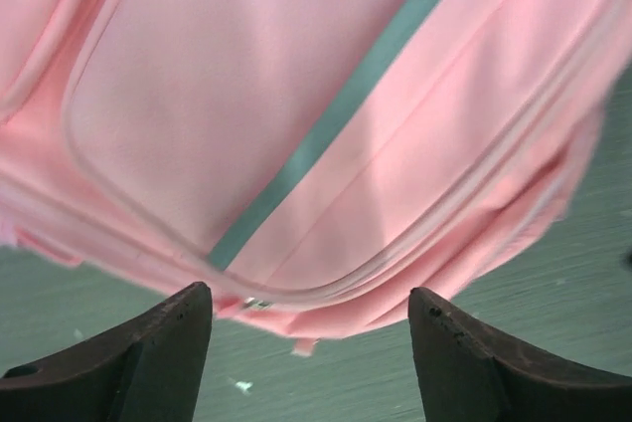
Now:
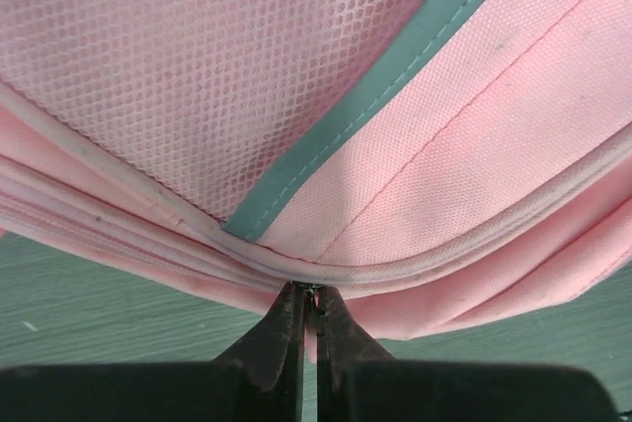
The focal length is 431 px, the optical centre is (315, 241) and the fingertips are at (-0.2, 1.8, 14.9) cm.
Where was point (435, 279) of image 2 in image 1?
[344, 301]
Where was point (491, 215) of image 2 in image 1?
[371, 256]
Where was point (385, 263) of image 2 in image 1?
[308, 289]
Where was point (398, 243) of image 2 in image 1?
[316, 275]
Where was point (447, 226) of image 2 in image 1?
[346, 263]
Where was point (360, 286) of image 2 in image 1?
[294, 300]
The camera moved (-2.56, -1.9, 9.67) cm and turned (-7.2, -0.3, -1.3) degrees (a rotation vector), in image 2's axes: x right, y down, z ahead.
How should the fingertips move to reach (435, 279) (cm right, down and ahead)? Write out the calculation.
In image 1: (344, 301)
Lens distortion: small
Corrected for the turn = (344, 301) rotated by (7.2, 0.3, 1.3) degrees = (345, 247)
Disparity in x = 345 - 435 = -90 px
Pixels from centre = 345 - 315 = 30 px
Depth = (focal length × move right - pixels from centre × move ahead) / disparity = (431 × (-2.56) - 30 × 9.67) / (-90) = (-1103.36 - 290.1) / (-90) = -1393.46 / (-90) = 15.5 cm
Right of the camera = (x - centre x) × depth / focal length = (435 - 315) × 15.5 / 431 = 4.3 cm
Down from the camera = (y - centre y) × depth / focal length = (279 - 241) × 15.5 / 431 = 1.4 cm
From the fingertips = (right, down, depth) - fingertips = (4.3, 1.4, 15.5) - (-0.2, 1.8, 14.9) = (4.5, -0.4, 0.6) cm
Would the fingertips close on that exact spot? maybe
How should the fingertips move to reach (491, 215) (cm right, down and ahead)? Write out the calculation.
In image 1: (371, 256)
Lens distortion: small
Corrected for the turn = (371, 256) rotated by (7.2, 0.3, 1.3) degrees = (374, 203)
Disparity in x = 374 - 491 = -117 px
Pixels from centre = 374 - 315 = 59 px
Depth = (focal length × move right - pixels from centre × move ahead) / disparity = (431 × (-2.56) - 59 × 9.67) / (-117) = (-1103.36 - 570.53) / (-117) = -1673.89 / (-117) = 14.3 cm
Right of the camera = (x - centre x) × depth / focal length = (491 - 315) × 14.3 / 431 = 5.8 cm
Down from the camera = (y - centre y) × depth / focal length = (215 - 241) × 14.3 / 431 = -0.9 cm
From the fingertips = (right, down, depth) - fingertips = (5.8, -0.9, 14.3) - (-0.2, 1.8, 14.9) = (6.0, -2.7, -0.6) cm
Would the fingertips close on that exact spot? no
